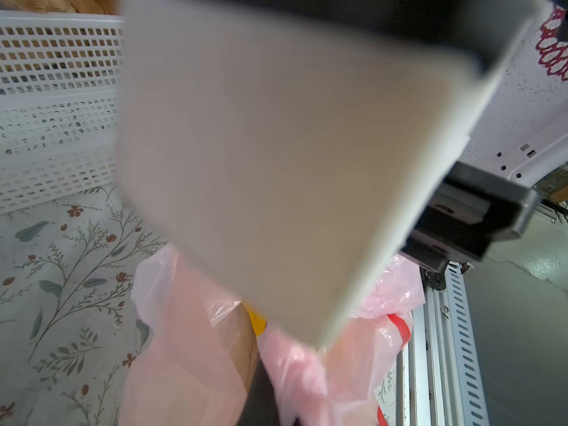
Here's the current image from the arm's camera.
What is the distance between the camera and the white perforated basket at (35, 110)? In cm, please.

Somewhere near 36.8 centimeters.

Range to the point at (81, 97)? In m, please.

It's roughly 0.404 meters from the lens.

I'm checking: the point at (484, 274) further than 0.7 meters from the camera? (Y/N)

N

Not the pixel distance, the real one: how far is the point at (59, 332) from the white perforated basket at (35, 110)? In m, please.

approx 0.330 meters

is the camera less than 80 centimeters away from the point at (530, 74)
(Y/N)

Y

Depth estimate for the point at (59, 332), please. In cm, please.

It's 24.6 centimeters away.

